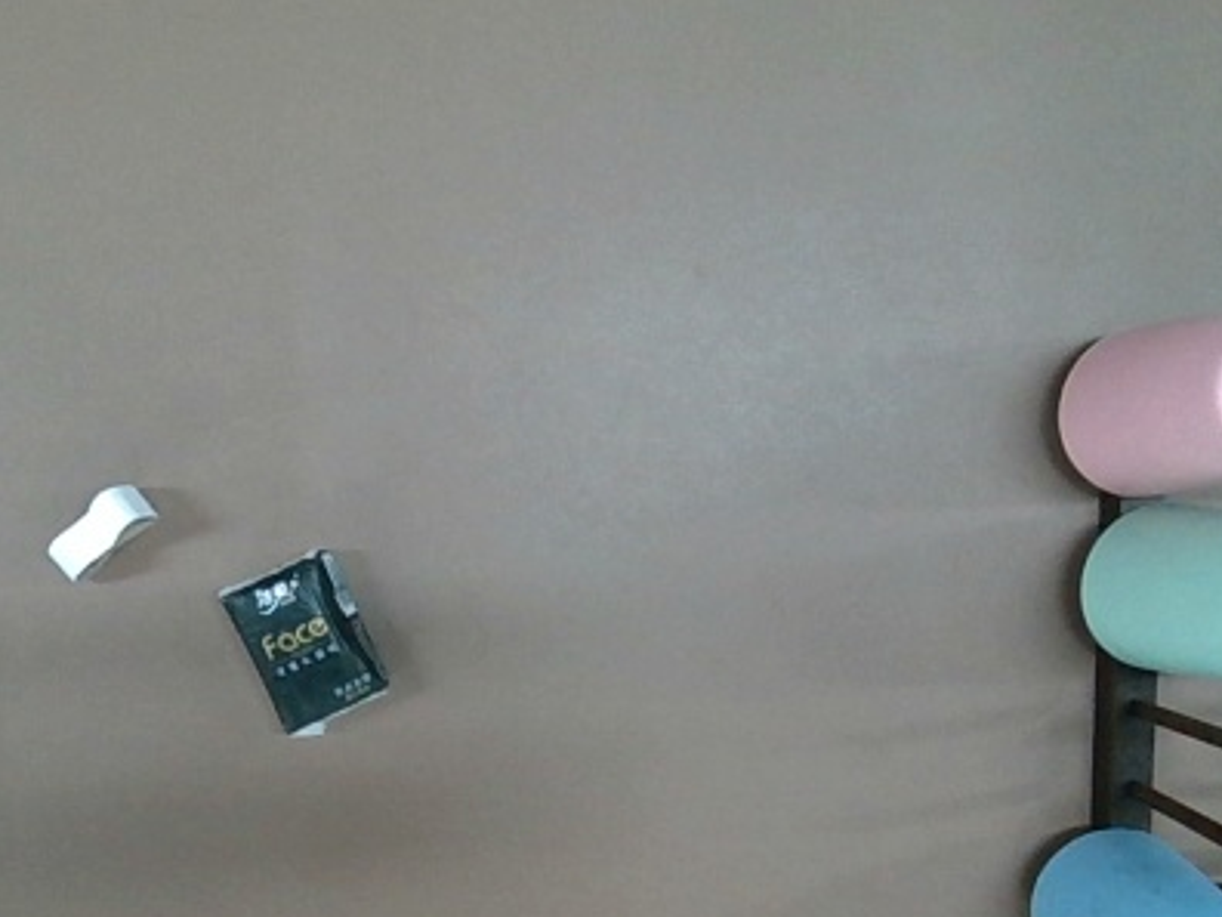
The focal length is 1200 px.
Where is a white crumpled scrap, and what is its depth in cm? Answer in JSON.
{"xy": [100, 529], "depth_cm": 54.3}
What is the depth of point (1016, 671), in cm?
57.5
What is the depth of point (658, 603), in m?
0.57
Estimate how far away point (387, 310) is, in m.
0.56
